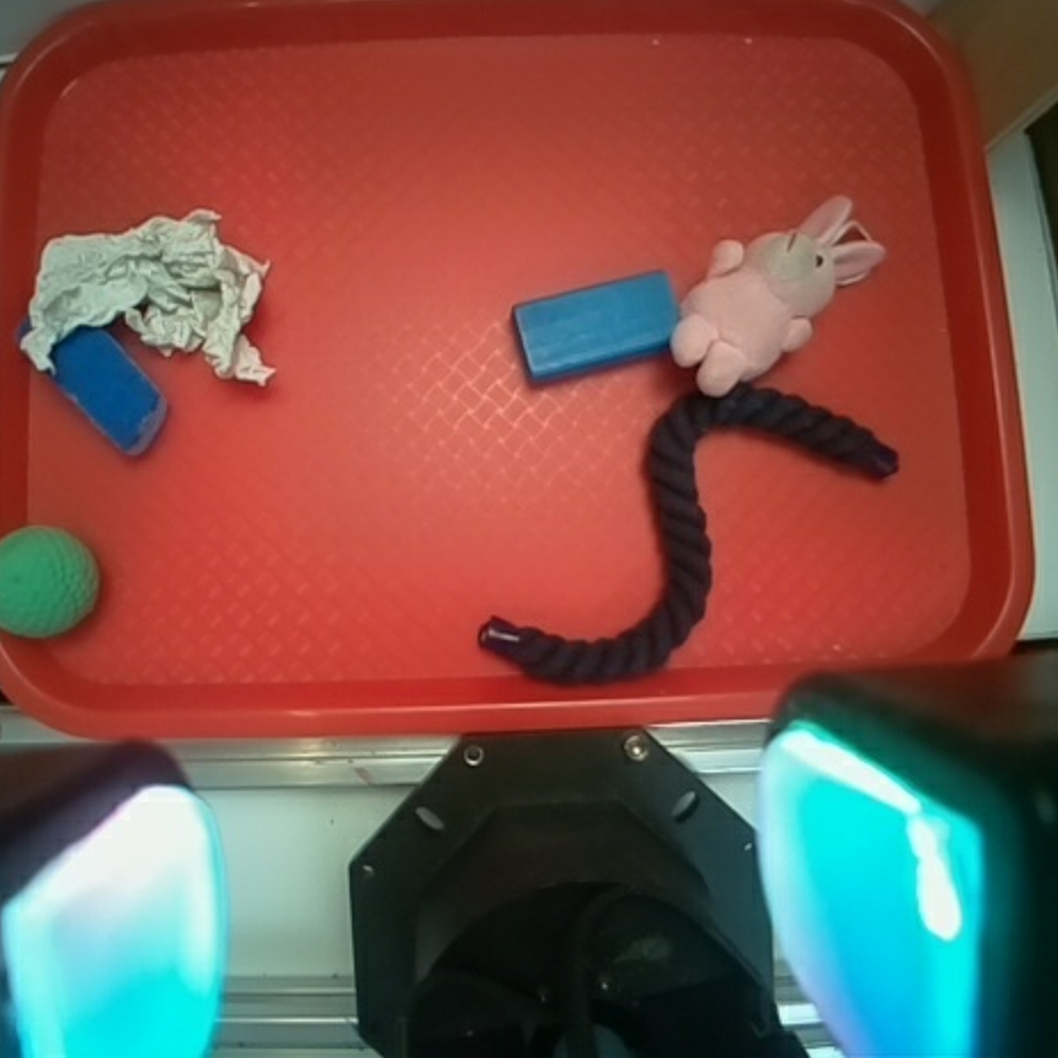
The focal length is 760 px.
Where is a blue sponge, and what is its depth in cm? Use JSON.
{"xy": [108, 389], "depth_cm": 30.9}
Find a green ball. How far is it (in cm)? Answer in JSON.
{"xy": [37, 581], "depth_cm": 29.0}
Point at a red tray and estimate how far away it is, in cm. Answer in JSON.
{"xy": [487, 672], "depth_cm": 31.3}
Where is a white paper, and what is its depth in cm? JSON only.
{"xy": [151, 284], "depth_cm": 31.2}
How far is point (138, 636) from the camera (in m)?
0.31
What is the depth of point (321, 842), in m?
0.32
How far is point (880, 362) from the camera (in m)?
0.33
